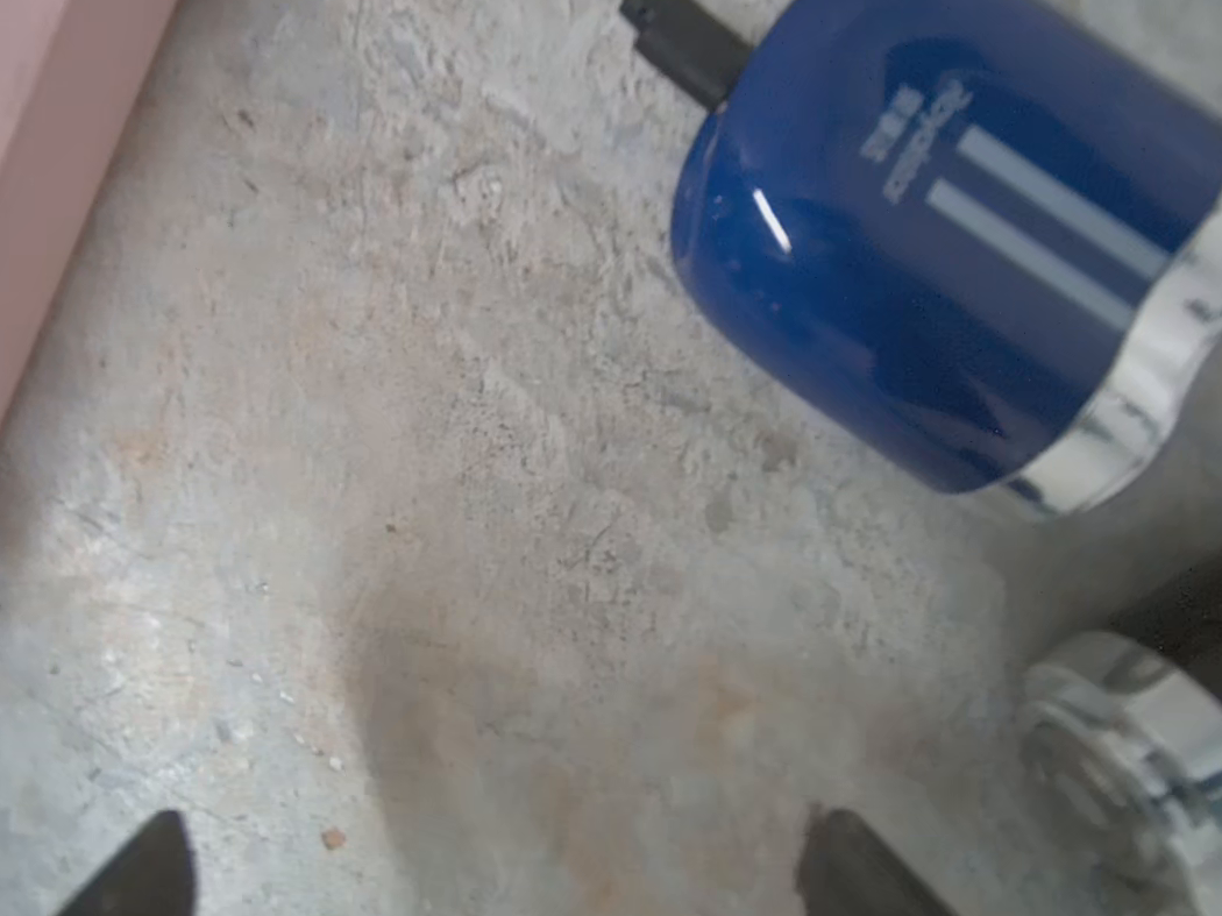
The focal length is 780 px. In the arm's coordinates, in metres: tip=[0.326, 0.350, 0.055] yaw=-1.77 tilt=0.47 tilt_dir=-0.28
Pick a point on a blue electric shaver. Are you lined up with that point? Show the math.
Blue electric shaver: at (949, 229)
Going straight down, the gripper lands at: (491, 726)
Offset right in the image ~ 0.054 m
Offset up in the image ~ 0.070 m
Image right, in the arm's axes = (cos(yaw), sin(yaw)) = (cos(-1.77), sin(-1.77)) = (-0.198, -0.980)
Image up, in the arm's axes = (-sin(yaw), cos(yaw)) = (0.980, -0.198)
Move = offset right * image right + offset up * image up = 0.054 * (-0.198, -0.980) + 0.070 * (0.980, -0.198) = (0.058, -0.067) m
Goal = tip + move = (0.326, 0.350) + (0.058, -0.067) = (0.384, 0.283) m
Length of the move = sqrt(0.058**2 + (-0.067)**2) = 0.089 m
Lined up (within 0.02 m)? 0.089 >= 0.02, so no
